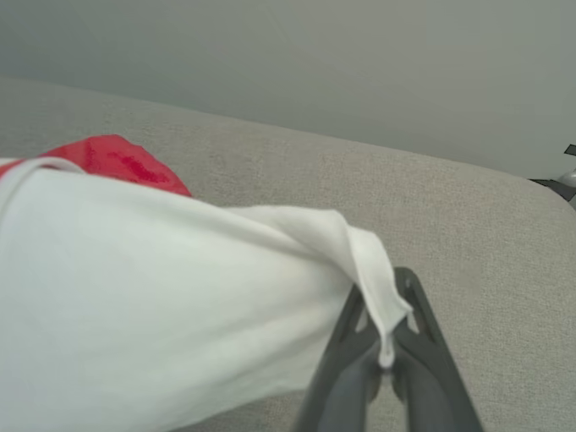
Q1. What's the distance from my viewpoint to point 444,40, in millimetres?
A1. 526 millimetres from the camera.

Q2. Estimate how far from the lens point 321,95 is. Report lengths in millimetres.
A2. 643 millimetres or so.

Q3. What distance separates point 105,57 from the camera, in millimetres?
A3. Close to 703 millimetres.

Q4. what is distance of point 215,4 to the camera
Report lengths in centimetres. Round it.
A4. Approximately 58 centimetres.

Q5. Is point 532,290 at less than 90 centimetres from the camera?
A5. Yes.

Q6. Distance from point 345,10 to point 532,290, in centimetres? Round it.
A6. 41 centimetres

